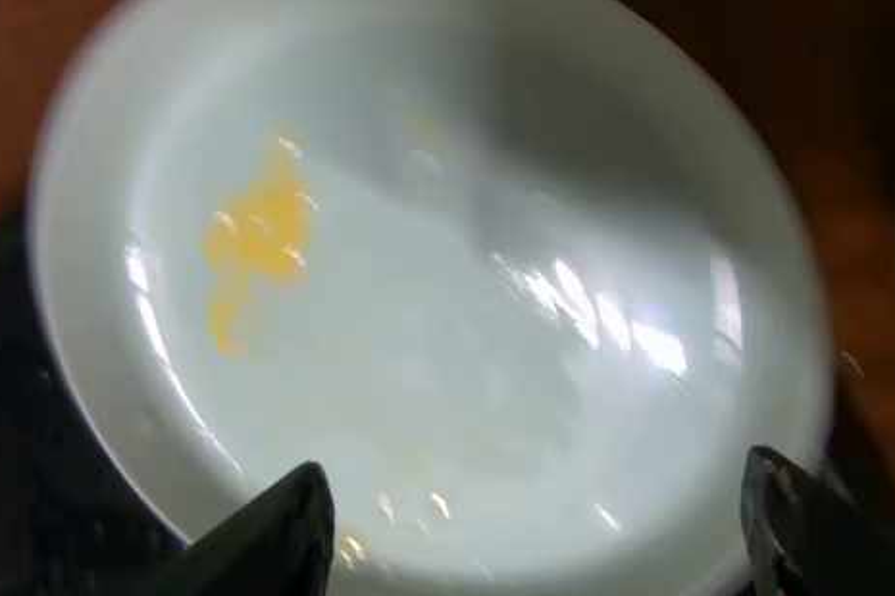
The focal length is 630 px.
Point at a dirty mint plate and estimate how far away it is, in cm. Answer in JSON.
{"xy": [430, 281], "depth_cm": 16.8}
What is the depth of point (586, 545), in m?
0.171
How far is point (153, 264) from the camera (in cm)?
17.5
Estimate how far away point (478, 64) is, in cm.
15.5
